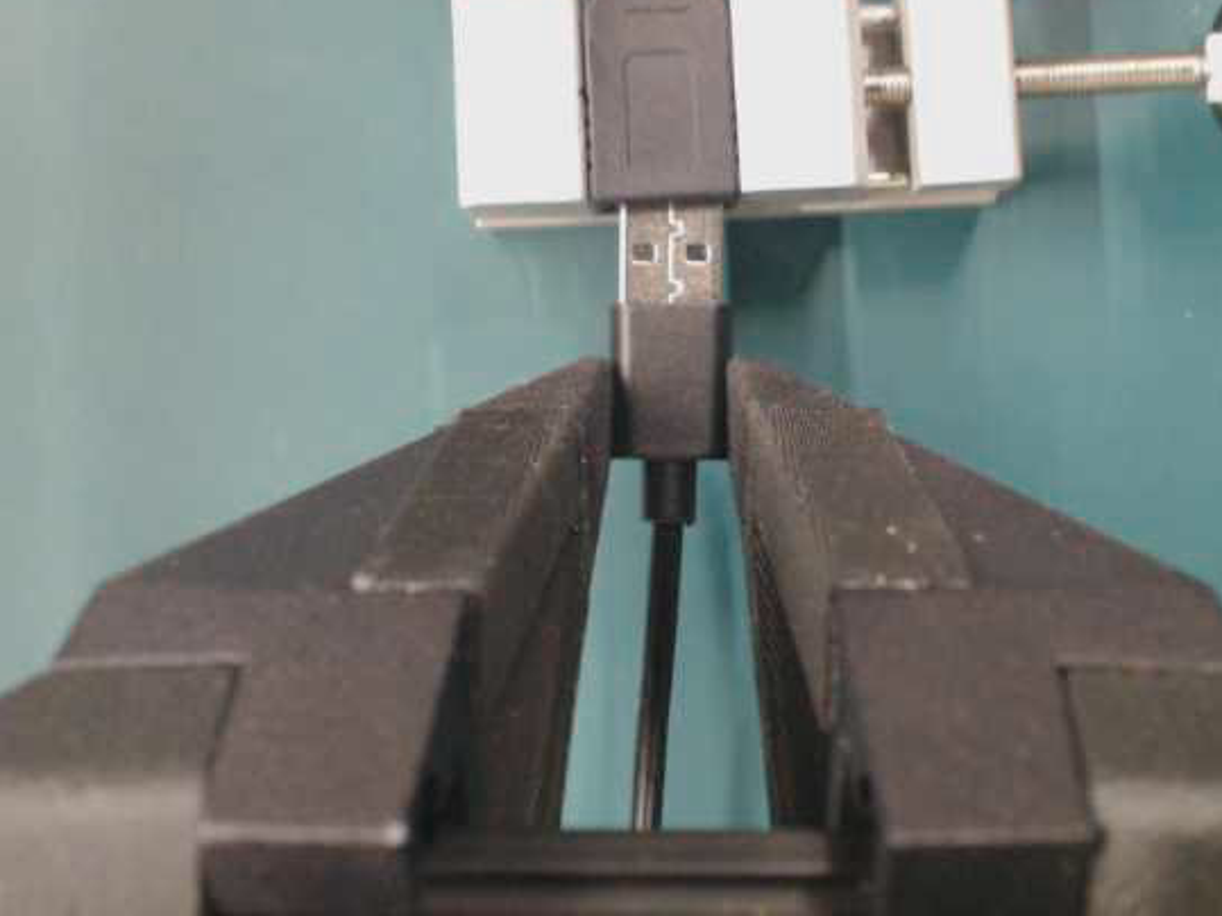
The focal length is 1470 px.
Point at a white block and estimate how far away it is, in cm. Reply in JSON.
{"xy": [518, 30], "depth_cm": 15.5}
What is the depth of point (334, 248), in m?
0.186
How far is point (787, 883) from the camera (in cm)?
7.4
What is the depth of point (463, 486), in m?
0.106
